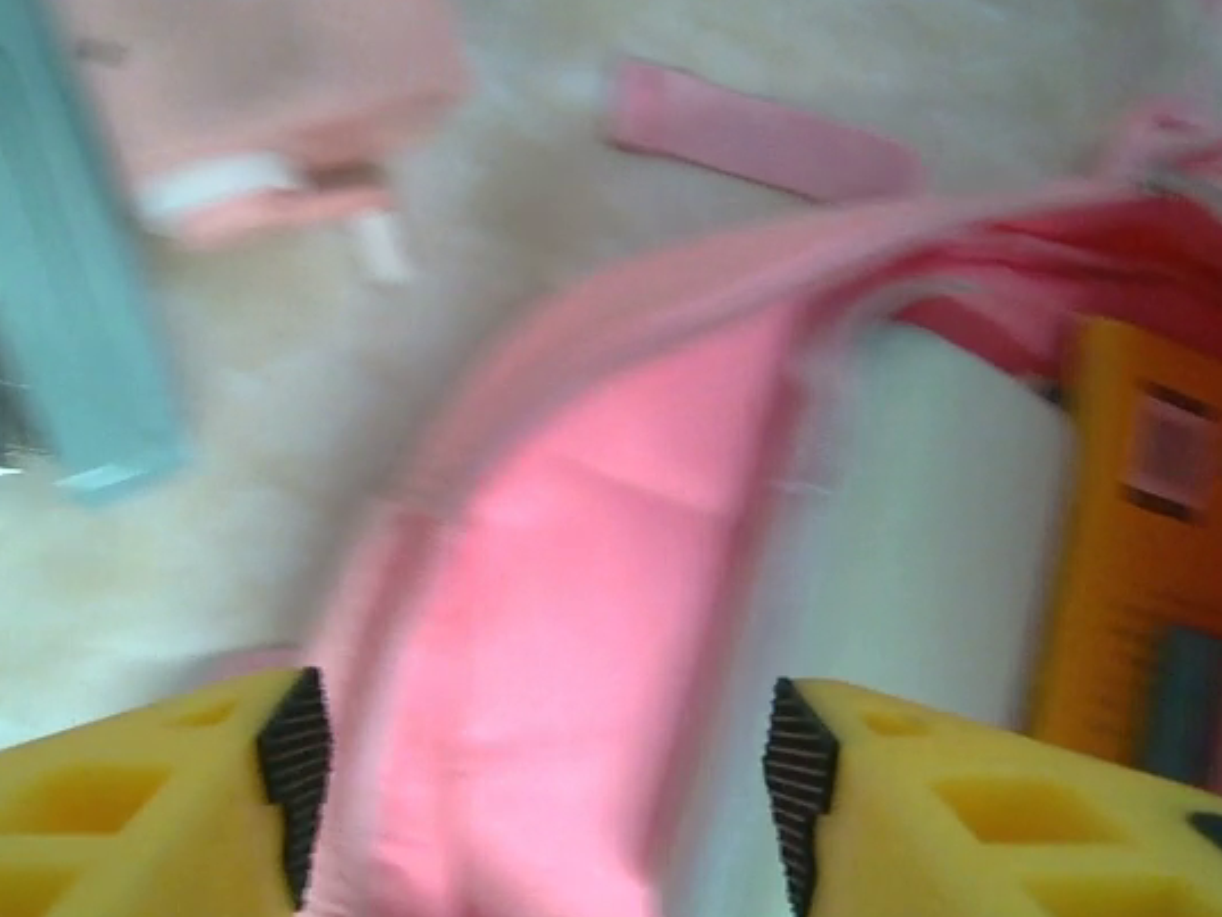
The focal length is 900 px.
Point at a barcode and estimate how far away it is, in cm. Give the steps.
Position in the image: (1166, 481)
Edge pixels: (1162, 511), (1181, 397)
Apparent size = √((1181 − 1162)² + (511 − 397)²) = 116 px
Real size ≈ 3.5 cm
Depth = focal length × real size / apparent size = 900 × 3.5 / 116 = 27.2 cm
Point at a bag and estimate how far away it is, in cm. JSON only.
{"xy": [545, 645], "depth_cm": 22.7}
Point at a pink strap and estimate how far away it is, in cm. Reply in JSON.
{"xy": [672, 112], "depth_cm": 28.2}
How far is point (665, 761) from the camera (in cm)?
22.9
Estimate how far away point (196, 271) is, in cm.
22.5
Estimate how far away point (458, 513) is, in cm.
18.3
